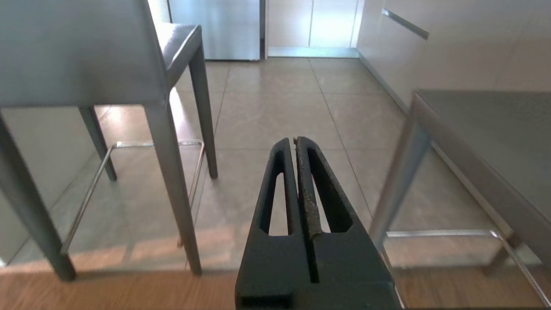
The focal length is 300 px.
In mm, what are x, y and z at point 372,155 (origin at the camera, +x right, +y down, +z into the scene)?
(441, 2, 1331)

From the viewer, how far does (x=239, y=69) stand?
216.9 centimetres

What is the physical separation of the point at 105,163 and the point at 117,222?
21.1cm

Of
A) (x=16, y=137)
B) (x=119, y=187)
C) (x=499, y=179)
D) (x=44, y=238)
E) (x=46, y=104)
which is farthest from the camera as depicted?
(x=119, y=187)

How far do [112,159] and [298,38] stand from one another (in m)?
1.66

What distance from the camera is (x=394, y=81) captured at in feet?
5.47

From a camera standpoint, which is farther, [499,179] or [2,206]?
[2,206]

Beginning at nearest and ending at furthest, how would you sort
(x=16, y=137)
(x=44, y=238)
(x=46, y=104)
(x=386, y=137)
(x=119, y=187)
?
(x=46, y=104)
(x=44, y=238)
(x=16, y=137)
(x=119, y=187)
(x=386, y=137)

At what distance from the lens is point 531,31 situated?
0.81 m

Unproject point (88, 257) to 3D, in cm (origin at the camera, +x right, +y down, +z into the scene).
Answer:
(-55.7, 30.7, 86.4)

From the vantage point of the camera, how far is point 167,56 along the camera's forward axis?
0.60 meters

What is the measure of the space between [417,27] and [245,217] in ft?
3.95

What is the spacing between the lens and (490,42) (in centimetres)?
95.2

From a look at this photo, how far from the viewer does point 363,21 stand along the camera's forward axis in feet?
7.06

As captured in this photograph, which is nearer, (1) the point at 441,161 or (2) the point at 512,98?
(2) the point at 512,98

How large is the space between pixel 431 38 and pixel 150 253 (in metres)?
1.40

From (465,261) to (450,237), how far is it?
9.1cm

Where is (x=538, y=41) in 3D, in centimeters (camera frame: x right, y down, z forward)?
(70.6, -30.4, 78.5)

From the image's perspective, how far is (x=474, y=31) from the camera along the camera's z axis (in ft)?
3.37

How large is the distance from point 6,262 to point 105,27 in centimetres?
82.3

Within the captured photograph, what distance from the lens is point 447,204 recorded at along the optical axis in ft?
3.56

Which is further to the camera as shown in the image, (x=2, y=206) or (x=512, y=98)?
(x=2, y=206)

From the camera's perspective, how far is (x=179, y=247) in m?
0.91
